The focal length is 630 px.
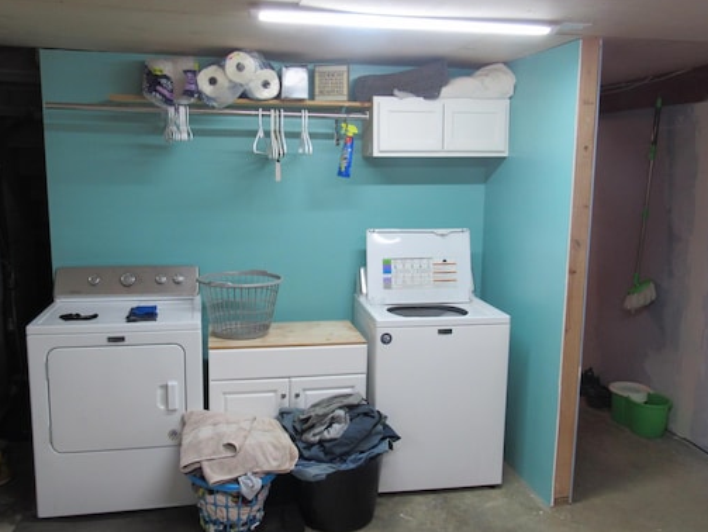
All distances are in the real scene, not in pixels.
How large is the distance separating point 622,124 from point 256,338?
2841mm

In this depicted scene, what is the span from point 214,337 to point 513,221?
167 cm

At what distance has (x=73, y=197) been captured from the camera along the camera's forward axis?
329cm

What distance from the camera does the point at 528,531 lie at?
285cm

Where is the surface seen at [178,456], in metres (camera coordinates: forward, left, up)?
(2.92, 0.81, -0.88)

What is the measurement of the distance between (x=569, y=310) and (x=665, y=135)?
165cm

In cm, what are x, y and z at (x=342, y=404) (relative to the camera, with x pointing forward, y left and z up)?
(293, 5, -64)

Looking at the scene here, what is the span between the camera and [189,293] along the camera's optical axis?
10.9ft

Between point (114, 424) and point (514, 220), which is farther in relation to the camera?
point (514, 220)

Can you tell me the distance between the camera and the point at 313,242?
357 centimetres

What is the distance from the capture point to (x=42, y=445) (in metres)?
2.80

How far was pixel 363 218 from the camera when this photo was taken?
3608 mm

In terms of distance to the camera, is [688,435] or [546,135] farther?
[688,435]

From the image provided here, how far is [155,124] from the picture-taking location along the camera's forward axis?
3.32 meters

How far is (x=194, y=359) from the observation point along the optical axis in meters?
2.87

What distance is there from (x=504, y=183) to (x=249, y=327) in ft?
5.18

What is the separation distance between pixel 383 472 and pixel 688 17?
7.78ft

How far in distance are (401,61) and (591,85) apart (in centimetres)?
104

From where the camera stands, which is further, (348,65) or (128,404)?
(348,65)

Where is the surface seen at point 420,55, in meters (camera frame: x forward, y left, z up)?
(3.26, -0.34, 1.08)

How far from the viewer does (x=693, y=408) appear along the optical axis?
3699 millimetres
